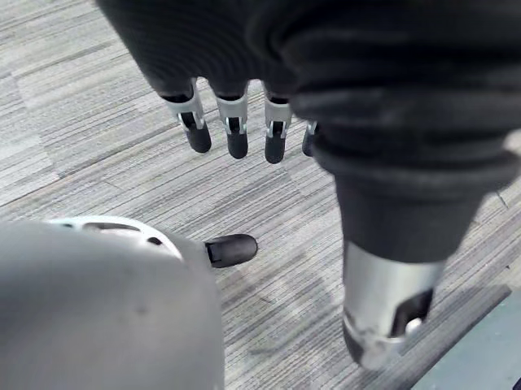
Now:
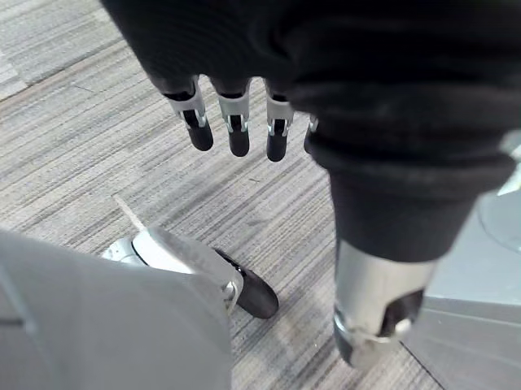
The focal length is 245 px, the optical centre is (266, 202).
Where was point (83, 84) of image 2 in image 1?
[112, 180]
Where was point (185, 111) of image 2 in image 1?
on the gripper
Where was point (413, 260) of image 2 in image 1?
on the gripper
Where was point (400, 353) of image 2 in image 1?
out of view
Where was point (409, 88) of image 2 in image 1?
on the gripper
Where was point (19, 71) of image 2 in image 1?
[54, 161]
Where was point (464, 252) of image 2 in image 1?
out of view
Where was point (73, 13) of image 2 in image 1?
[114, 100]
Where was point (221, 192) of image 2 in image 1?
[226, 315]
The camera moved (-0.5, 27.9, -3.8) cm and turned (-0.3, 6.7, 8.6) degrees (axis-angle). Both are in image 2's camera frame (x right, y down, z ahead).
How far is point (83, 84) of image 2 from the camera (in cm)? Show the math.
In image 1: (112, 180)
Lens distortion: small
With the camera's turn undone = (112, 180) rotated by (0.3, -6.7, -8.6) degrees = (67, 204)
Disparity in y = 204 - 84 = 120 px
Pixels from centre = 204 - 202 = 2 px
Depth = (focal length * move down - pixels from centre * move ahead) / disparity = (245 * 27.9 - 2 * (-3.8)) / 120 = (6835.5 - (-7.6)) / 120 = 6843.1 / 120 = 57.0 cm
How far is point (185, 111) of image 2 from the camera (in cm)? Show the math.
In image 1: it moves with the camera, so can't triangulate
Depth: about 13.4 cm
